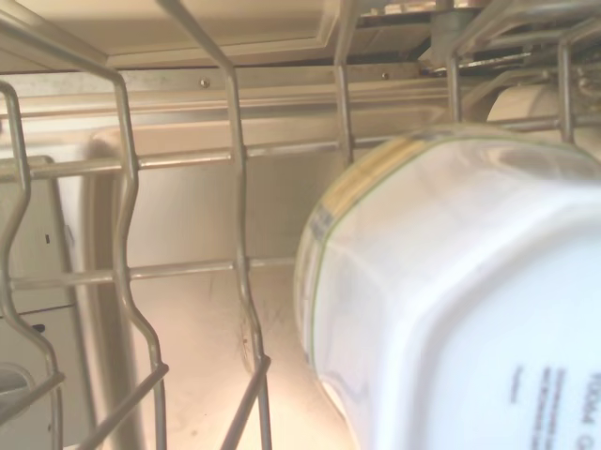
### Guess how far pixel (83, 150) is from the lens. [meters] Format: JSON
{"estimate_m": 0.385}

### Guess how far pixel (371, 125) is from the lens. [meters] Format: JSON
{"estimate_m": 0.442}

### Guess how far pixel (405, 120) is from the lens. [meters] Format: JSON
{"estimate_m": 0.442}

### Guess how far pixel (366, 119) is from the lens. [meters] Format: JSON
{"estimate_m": 0.440}

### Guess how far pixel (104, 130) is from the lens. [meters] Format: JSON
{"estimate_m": 0.389}

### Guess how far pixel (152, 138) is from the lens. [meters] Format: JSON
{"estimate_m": 0.402}

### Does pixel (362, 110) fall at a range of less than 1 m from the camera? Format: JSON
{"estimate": true}

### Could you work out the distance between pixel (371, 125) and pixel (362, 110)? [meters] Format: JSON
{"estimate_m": 0.013}

